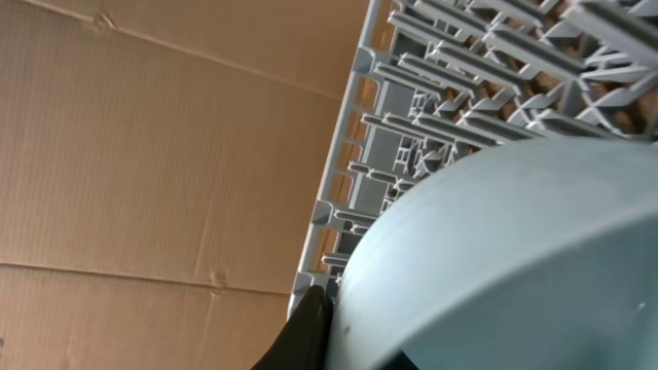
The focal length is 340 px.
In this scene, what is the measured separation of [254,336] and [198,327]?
10.6cm

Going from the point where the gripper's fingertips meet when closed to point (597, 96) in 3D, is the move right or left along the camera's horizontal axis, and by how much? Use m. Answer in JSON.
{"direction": "right", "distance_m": 0.166}

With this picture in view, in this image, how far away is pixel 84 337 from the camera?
0.554m

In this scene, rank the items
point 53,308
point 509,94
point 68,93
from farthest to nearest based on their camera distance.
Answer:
point 53,308 > point 68,93 > point 509,94

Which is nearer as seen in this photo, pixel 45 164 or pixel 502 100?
pixel 502 100

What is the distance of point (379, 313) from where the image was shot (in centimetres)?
6.8

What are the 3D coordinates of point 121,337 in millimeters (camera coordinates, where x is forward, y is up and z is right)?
(572, -264, -363)

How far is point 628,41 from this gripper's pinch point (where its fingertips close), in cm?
19.1

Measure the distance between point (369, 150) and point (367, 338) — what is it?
1.172 feet

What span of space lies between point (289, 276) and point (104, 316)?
12.47 inches

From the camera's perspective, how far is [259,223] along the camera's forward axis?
23.76 inches

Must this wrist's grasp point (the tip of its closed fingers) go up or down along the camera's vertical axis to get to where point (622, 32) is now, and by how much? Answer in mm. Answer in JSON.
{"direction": "up", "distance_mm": 106}

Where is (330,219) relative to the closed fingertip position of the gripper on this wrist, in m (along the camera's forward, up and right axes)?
(0.323, -0.009, 0.000)

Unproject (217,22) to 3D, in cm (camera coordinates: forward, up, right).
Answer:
(51.8, 25.5, -17.8)

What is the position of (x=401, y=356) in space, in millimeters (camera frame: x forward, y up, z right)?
(57, -30, 12)

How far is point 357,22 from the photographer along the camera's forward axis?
0.580 meters

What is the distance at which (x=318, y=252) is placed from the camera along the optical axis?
42.7 cm

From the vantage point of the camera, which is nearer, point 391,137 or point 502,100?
point 502,100

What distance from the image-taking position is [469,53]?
25.3 centimetres

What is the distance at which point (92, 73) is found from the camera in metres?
0.483

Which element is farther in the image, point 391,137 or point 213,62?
point 213,62

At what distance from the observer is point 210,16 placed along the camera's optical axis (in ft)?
1.684

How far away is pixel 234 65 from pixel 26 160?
1.098 ft

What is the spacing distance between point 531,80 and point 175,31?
1.596 feet

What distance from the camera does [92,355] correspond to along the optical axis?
0.563 m

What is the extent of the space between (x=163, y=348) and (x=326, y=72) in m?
0.574

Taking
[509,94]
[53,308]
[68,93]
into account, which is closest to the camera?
[509,94]
